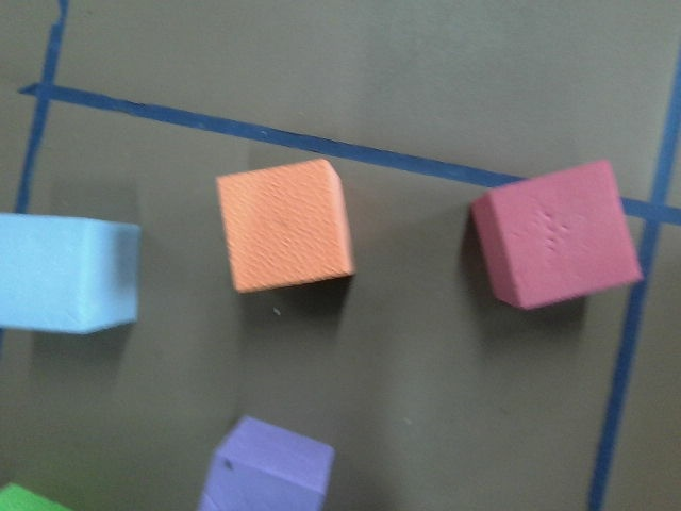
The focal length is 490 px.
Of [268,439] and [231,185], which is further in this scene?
[268,439]

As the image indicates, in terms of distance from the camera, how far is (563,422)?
29.9 centimetres

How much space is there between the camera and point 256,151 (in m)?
0.318

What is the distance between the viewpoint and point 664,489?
293 millimetres

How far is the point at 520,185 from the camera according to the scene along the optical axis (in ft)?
0.807

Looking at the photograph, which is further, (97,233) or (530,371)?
(530,371)

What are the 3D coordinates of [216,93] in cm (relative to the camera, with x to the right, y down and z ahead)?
(-8.2, -10.5, 32.0)

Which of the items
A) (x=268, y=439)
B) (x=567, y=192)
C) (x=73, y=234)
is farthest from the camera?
(x=268, y=439)

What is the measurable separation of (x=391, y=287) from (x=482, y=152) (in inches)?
3.98

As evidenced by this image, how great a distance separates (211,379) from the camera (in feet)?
1.048

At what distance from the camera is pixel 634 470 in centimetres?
29.5

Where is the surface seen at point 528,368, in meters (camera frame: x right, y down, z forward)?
(0.114, 0.070, 0.301)

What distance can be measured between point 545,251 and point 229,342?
0.649 feet

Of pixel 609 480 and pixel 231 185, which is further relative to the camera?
pixel 609 480

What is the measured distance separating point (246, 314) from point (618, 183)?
244mm

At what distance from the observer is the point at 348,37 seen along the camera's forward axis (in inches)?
12.29

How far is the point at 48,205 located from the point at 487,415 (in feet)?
1.043

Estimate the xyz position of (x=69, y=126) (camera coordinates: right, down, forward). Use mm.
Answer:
(-183, -86, 330)

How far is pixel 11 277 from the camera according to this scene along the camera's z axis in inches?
10.61

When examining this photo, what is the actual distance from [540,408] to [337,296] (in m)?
0.141

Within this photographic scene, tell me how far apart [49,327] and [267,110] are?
0.180 meters

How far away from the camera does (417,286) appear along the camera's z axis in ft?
1.008

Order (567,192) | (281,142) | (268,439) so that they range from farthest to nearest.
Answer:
(281,142) → (268,439) → (567,192)
